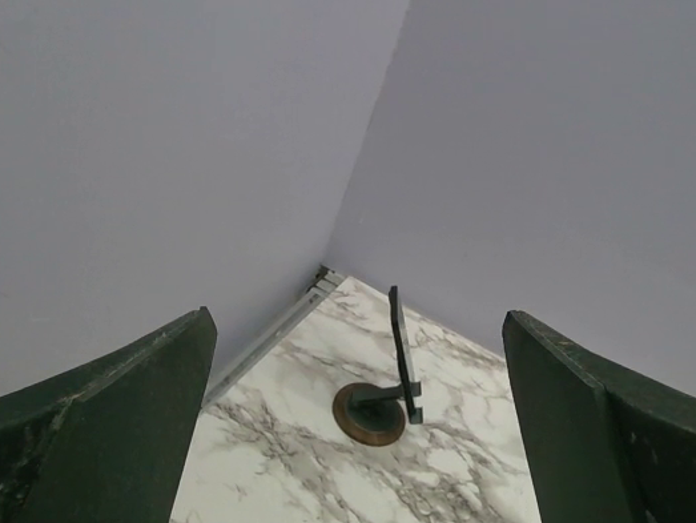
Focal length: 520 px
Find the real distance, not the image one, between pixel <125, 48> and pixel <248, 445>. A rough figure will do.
My estimate is 41 cm.
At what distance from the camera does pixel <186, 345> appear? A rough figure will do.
Depth: 13 cm.
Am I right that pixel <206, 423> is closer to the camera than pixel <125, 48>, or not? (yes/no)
no
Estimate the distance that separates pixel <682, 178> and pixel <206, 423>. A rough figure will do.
Just about 64 cm.
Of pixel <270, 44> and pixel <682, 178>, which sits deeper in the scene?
That's pixel <682, 178>.
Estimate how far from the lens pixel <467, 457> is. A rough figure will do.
That's 64 cm.
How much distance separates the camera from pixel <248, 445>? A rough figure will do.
I'd estimate 56 cm.
